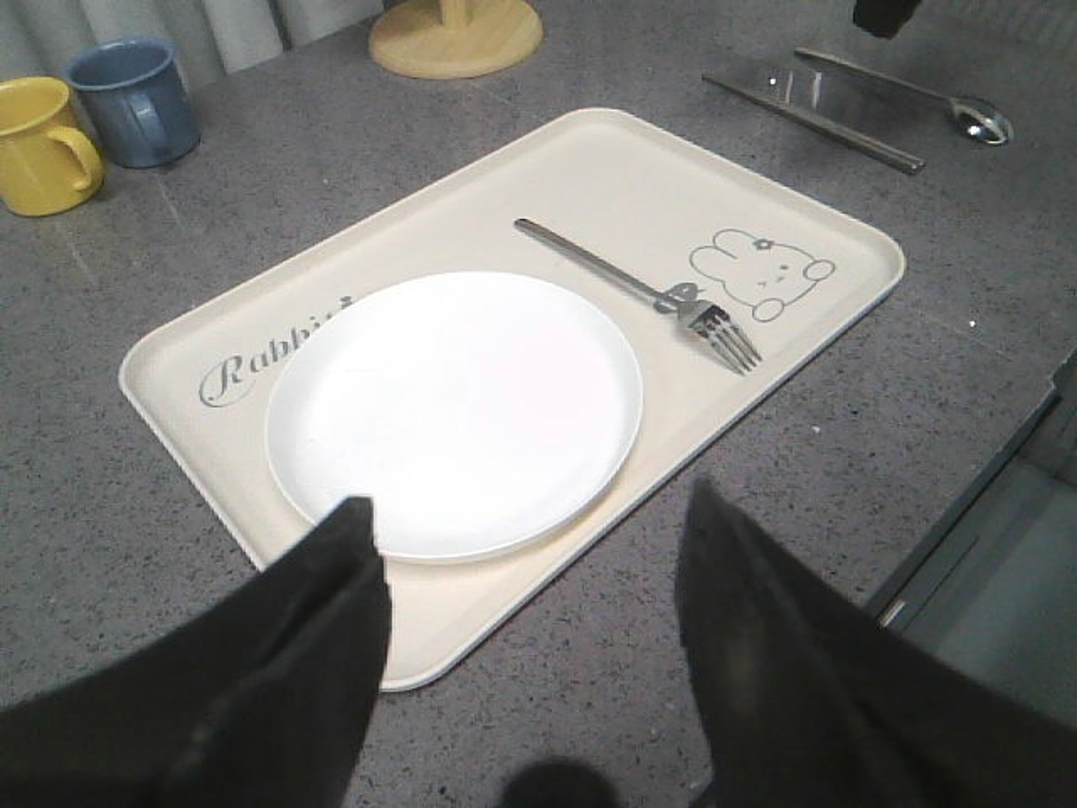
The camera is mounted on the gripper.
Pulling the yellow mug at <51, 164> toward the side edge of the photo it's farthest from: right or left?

Right

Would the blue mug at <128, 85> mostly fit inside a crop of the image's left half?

Yes

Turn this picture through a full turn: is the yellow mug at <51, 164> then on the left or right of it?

Left

